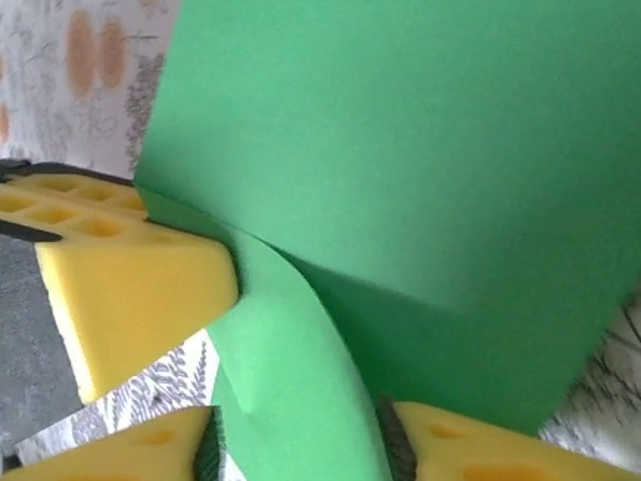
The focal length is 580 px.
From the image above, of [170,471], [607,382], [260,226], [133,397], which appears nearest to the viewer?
[170,471]

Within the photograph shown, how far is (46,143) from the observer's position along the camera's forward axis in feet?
1.062

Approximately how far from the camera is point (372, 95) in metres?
0.105

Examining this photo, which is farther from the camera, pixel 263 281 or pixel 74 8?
pixel 74 8

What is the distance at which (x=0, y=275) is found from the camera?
111 mm

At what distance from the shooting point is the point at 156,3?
19.8 cm

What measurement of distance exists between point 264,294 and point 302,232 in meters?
0.017

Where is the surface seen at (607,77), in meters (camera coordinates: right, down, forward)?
(0.041, -0.023, 0.082)

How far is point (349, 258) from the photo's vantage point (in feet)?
0.370

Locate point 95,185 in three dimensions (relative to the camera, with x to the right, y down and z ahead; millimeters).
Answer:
(-60, -15, 149)

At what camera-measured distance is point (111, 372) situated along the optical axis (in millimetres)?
114

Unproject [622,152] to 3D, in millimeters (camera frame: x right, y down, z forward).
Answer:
(43, -12, 82)

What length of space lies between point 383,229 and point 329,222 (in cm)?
1.2

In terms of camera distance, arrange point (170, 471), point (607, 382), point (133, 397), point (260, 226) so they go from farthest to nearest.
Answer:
point (133, 397)
point (260, 226)
point (607, 382)
point (170, 471)

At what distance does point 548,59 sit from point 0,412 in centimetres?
12.6

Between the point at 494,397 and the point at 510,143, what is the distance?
1.69 inches

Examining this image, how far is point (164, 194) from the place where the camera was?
5.27 inches

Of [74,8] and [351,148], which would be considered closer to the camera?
[351,148]

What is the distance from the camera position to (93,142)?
0.862 ft

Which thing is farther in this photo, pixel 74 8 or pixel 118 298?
pixel 74 8

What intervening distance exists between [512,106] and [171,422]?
70mm

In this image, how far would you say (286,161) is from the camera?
4.54 inches

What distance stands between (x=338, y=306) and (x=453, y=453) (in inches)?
1.80
